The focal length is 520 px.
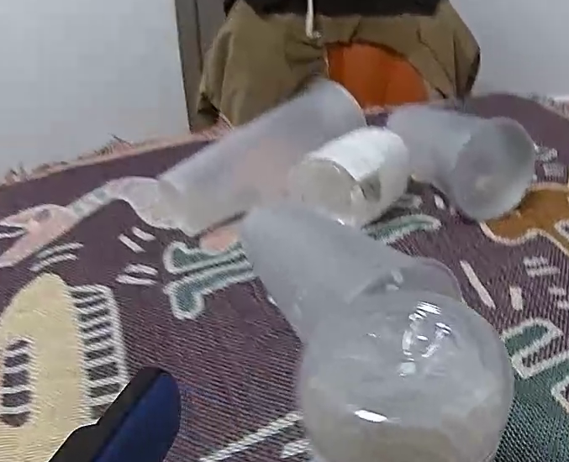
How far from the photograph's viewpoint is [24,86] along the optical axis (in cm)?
155.3

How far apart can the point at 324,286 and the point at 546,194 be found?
11.33 inches

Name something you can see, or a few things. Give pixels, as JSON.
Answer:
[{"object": "clear plastic cup", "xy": [402, 444]}]

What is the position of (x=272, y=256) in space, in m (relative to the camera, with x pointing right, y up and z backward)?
(-0.007, -0.016, -0.317)

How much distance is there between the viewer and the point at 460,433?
4.84 inches

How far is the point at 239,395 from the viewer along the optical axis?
0.930ft

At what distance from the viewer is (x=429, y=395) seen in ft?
0.409

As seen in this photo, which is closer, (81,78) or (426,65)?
(426,65)

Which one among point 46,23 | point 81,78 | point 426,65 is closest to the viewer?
point 426,65

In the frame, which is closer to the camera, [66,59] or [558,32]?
[558,32]

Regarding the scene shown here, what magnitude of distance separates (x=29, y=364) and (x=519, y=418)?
0.999 ft

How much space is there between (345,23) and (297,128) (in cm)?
72.5

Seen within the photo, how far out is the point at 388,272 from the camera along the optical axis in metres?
0.231

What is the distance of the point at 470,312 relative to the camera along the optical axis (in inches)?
5.57

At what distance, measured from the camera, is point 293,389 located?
0.283 metres

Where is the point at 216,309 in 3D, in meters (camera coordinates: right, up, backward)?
(-0.047, -0.052, -0.346)

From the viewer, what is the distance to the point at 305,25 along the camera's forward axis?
1036 mm

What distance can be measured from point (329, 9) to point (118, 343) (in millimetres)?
926
